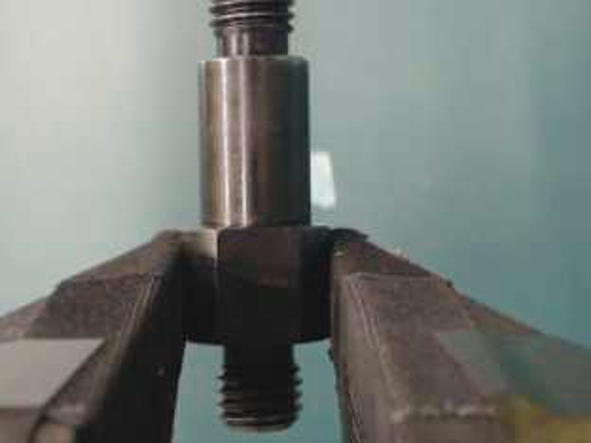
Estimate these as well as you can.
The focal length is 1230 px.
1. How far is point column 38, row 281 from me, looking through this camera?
27 cm
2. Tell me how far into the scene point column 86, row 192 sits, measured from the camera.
28 cm
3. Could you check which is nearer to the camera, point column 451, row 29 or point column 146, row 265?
point column 146, row 265
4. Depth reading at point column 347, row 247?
15 cm
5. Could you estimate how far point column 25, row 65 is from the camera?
29 cm
